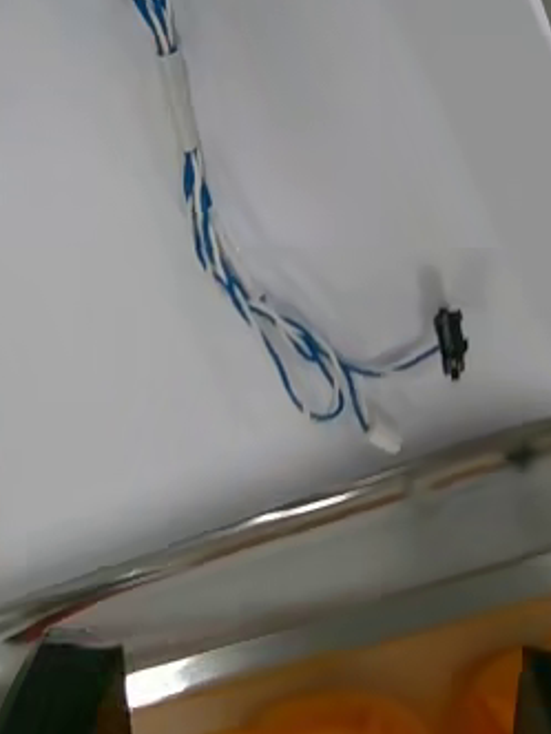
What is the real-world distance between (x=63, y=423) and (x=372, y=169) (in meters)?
0.097

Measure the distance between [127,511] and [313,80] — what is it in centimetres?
11.6

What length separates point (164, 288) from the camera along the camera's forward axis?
19.3cm

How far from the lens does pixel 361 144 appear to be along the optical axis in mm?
171

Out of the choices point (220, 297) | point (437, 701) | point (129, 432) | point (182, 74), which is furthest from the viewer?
point (437, 701)

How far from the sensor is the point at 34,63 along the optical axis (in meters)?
0.173

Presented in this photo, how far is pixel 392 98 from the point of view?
16.6cm

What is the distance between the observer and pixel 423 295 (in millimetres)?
184

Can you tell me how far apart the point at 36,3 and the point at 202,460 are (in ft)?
0.357

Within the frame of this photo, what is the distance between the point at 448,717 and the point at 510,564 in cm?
8.5

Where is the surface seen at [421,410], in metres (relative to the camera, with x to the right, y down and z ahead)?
(0.033, 0.009, 0.198)

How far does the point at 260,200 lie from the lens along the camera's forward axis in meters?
0.180

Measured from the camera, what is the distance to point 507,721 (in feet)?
0.746

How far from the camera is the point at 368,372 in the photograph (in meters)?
0.195

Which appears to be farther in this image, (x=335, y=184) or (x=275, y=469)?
(x=275, y=469)

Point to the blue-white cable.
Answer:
(178, 107)

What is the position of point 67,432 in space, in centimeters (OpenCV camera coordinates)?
(-4.9, 1.5, 21.6)

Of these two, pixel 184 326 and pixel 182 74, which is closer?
pixel 182 74
